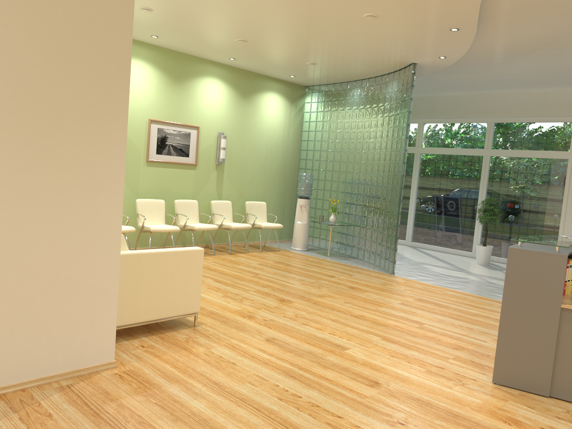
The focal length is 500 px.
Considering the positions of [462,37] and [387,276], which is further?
[387,276]

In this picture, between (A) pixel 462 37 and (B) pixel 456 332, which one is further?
(A) pixel 462 37

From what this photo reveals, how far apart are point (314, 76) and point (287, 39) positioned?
2.53 meters

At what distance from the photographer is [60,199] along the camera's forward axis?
316cm

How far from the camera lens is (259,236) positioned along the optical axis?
398 inches

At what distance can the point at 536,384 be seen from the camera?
3.71m

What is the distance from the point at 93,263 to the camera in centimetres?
337

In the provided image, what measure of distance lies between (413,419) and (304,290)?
330 cm

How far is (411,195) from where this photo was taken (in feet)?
38.6

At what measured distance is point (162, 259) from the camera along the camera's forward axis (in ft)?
13.9

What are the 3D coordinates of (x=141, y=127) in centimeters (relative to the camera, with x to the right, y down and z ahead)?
(-232, -140, 796)

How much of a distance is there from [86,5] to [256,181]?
6798 mm

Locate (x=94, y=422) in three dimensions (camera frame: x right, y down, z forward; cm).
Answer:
(-109, 118, 281)

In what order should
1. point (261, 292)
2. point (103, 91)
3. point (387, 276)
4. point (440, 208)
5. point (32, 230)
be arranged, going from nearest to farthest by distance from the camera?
point (32, 230)
point (103, 91)
point (261, 292)
point (387, 276)
point (440, 208)

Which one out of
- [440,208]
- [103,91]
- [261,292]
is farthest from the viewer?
[440,208]

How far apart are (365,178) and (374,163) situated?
1.24 ft

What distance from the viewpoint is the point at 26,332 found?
311 cm

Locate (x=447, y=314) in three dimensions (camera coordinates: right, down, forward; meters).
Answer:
(1.90, 1.17, 5.83)

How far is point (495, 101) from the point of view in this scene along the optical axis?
33.7ft

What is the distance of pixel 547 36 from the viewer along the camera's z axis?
6.30 meters

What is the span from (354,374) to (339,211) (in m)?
6.14

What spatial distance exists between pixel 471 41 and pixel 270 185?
4.97 m

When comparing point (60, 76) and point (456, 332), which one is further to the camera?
point (456, 332)
